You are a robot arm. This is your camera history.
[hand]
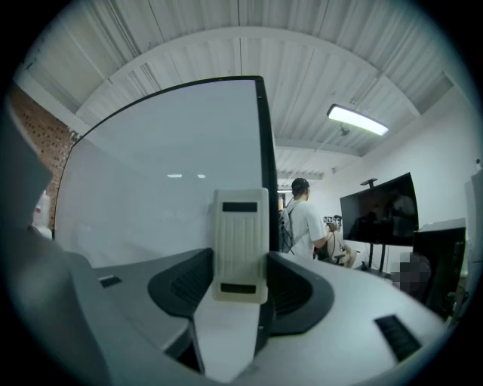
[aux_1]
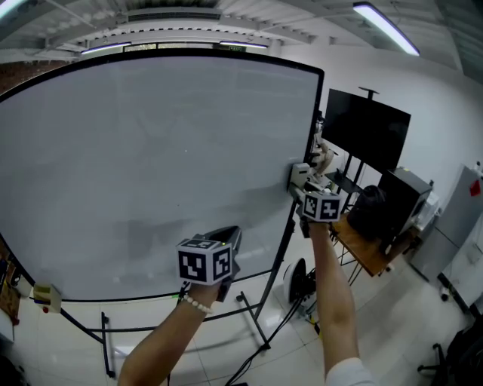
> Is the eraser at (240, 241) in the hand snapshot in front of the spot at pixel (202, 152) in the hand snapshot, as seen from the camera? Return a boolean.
true
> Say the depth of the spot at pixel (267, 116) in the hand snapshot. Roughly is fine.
17cm.
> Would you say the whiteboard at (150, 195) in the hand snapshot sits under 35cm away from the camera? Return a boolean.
true
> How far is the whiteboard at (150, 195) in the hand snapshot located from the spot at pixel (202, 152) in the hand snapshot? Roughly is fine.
Somewhere around 10cm.
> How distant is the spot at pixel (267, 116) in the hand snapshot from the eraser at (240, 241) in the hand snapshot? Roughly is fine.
~19cm
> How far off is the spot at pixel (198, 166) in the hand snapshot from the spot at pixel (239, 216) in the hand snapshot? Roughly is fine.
approx 9cm
